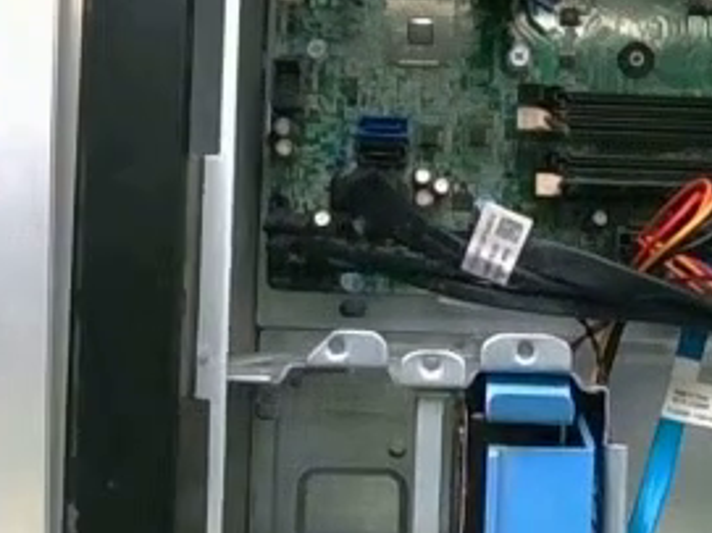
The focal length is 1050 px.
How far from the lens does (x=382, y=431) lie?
35.1 cm

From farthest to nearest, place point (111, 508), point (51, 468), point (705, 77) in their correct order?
point (51, 468), point (705, 77), point (111, 508)

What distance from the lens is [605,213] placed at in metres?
0.332

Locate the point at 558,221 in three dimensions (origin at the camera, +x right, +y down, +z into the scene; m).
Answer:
(0.066, -0.015, 0.337)

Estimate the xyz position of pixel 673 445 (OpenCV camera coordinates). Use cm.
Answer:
(9.2, 5.2, 29.3)

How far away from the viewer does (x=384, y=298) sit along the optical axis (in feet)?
1.151

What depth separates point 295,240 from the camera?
310 mm

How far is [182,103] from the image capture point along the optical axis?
7.47 inches

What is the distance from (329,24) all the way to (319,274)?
0.082 m

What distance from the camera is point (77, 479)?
0.188m

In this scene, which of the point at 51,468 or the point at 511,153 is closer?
the point at 511,153

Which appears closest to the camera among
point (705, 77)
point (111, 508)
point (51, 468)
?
point (111, 508)

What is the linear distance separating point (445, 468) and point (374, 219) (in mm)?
106

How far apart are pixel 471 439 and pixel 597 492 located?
28 mm

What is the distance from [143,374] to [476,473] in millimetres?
66

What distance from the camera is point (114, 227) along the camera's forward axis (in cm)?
18.9

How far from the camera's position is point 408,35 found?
0.344 metres

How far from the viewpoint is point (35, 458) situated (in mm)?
369

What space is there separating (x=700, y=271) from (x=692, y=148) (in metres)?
0.058

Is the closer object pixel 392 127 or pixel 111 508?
pixel 111 508

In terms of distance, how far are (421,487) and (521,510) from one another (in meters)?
0.020

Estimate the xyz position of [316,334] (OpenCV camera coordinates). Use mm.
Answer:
(-12, 23, 353)

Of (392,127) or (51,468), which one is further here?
(51,468)
